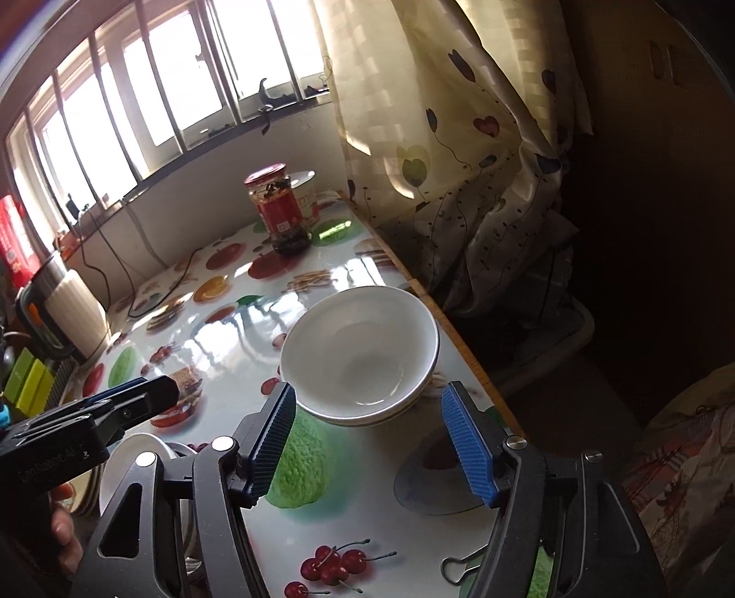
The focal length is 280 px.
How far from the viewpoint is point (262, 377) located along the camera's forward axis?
26.1 centimetres

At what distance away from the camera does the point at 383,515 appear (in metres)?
0.153

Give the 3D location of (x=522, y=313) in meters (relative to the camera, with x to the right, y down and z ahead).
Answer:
(0.333, 0.003, 0.542)

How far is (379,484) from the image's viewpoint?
17.0 centimetres

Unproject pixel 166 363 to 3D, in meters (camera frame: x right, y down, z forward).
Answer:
(-0.277, 0.070, 0.313)

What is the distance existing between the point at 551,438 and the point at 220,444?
0.818 m

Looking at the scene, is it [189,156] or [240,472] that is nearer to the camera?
[240,472]

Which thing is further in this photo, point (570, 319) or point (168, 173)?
point (570, 319)

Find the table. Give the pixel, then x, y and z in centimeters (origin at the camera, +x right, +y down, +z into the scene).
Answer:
(220, 331), at (-18.9, 2.5, 33.0)

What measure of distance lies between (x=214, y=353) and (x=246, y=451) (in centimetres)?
27.7

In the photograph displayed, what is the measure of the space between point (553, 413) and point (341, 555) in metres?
0.760

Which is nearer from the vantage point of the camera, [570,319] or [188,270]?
[188,270]

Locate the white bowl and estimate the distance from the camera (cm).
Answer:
[362,354], 22.9 cm

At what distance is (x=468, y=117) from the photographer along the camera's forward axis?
408 millimetres

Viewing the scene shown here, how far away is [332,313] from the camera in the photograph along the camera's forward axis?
0.731 feet

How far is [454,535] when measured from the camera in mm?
132

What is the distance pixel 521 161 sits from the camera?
1.194ft

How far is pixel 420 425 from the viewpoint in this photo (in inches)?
7.66

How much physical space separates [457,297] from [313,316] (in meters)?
0.346
